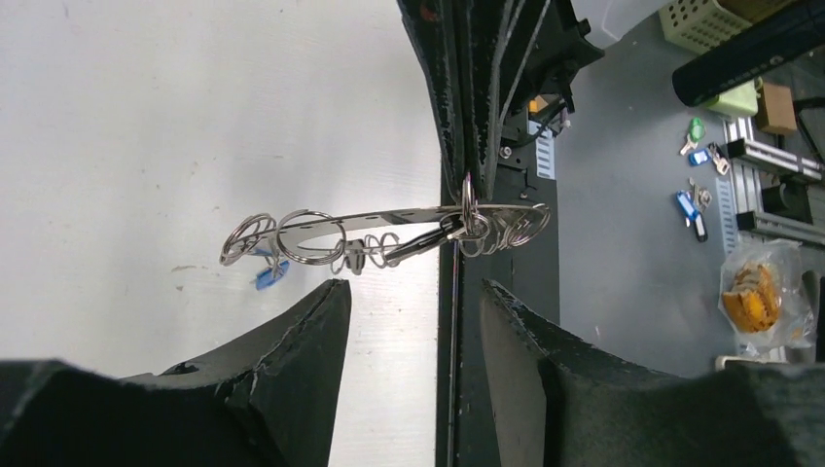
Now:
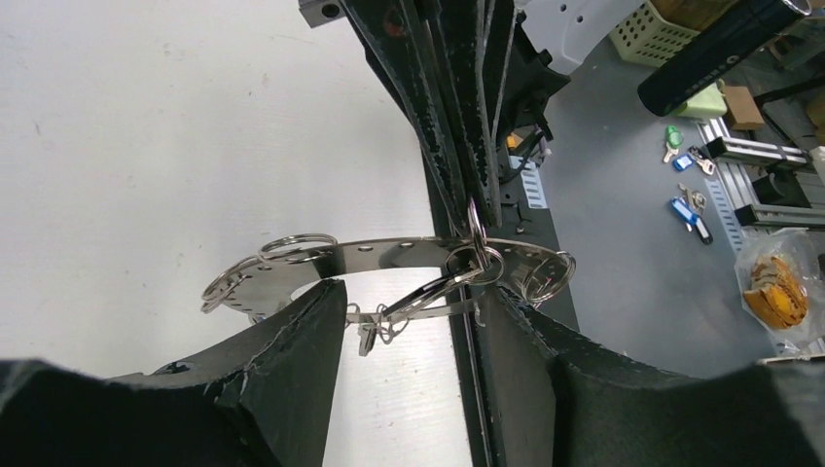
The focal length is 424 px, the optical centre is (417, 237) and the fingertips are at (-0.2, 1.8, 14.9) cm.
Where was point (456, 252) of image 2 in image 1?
[450, 215]
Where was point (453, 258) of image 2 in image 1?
[447, 219]
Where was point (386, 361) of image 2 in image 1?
[374, 296]
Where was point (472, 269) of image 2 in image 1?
[463, 225]
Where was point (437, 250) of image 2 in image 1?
[433, 215]
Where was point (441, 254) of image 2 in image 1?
[437, 216]
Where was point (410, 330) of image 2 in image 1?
[401, 271]
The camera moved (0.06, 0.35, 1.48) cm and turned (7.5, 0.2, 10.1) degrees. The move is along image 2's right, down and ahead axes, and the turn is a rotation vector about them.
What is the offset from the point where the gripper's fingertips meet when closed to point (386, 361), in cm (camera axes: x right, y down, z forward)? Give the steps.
Match in image 1: (374, 296)
Lens distortion: small
Without the rotation = (374, 296) rotated by (-7.5, -0.2, -10.1) degrees = (388, 361)
Disparity in x = 388 - 386 = 2 px, too small to triangulate
Depth by eye ≈ 37.6 cm
Right of the camera = (x - centre x) · depth / focal length = (386 - 417) · 37.6 / 424 = -2.7 cm
Down from the camera = (y - centre y) · depth / focal length = (361 - 237) · 37.6 / 424 = 11.0 cm
Offset = (right, down, depth) - fingertips = (-2.7, 11.0, 37.6) - (-0.2, 1.8, 14.9) = (-2.5, 9.2, 22.7) cm
Is that point where the fingertips would close? no
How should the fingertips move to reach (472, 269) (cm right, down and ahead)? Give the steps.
Match in image 1: (463, 225)
Lens distortion: small
Without the rotation = (463, 225) rotated by (-7.5, -0.2, -10.1) degrees = (464, 273)
Disparity in x = 464 - 472 = -8 px, too small to triangulate
Depth by eye ≈ 13.5 cm
Right of the camera = (x - centre x) · depth / focal length = (472 - 417) · 13.5 / 424 = 1.8 cm
Down from the camera = (y - centre y) · depth / focal length = (269 - 237) · 13.5 / 424 = 1.0 cm
Offset = (right, down, depth) - fingertips = (1.8, 1.0, 13.5) - (-0.2, 1.8, 14.9) = (2.0, -0.8, -1.4) cm
Is that point where the fingertips would close? maybe
